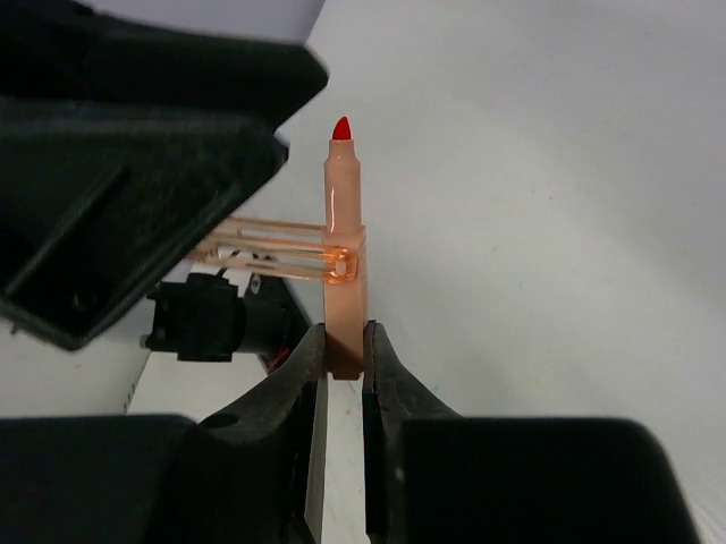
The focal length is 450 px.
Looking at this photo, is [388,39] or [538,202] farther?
[388,39]

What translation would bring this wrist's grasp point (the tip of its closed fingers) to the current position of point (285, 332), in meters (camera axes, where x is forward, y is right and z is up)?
(0.349, -0.083, -0.044)

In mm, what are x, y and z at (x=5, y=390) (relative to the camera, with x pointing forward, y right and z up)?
(773, -628, -201)

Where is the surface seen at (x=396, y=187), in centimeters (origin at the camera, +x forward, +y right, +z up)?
(42.1, 2.9, 8.2)

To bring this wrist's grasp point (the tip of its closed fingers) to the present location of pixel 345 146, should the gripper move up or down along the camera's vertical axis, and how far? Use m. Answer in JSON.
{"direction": "up", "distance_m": 0.056}

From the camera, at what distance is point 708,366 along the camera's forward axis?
22.7 centimetres

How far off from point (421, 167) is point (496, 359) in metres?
0.183

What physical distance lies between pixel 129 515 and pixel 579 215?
30.6 cm

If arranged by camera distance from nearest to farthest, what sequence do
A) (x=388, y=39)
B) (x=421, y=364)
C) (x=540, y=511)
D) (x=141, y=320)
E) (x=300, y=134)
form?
(x=540, y=511) → (x=421, y=364) → (x=141, y=320) → (x=388, y=39) → (x=300, y=134)

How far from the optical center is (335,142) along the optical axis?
12.7 cm

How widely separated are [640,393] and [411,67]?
1.119ft

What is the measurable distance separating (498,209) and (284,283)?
0.281m

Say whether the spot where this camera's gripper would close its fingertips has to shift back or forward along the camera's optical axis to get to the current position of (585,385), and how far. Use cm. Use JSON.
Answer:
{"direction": "forward", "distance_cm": 12.1}

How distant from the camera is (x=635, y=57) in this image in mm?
276

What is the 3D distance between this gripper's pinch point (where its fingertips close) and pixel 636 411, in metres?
0.194

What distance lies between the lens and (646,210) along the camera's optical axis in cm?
25.9

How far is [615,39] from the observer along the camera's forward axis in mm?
287

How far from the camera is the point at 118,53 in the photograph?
13.3 cm

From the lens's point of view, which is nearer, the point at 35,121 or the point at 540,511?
the point at 540,511

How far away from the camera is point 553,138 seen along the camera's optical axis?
1.016 feet

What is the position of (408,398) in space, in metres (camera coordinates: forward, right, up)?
(0.085, 0.008, -0.023)

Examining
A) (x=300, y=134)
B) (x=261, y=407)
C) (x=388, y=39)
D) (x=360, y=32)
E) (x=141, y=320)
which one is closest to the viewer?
(x=261, y=407)

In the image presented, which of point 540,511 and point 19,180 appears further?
point 19,180

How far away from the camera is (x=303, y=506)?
0.197ft

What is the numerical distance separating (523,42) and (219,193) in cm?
32.3

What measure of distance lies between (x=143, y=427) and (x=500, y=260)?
0.316 m

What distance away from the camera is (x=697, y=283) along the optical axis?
0.774 feet
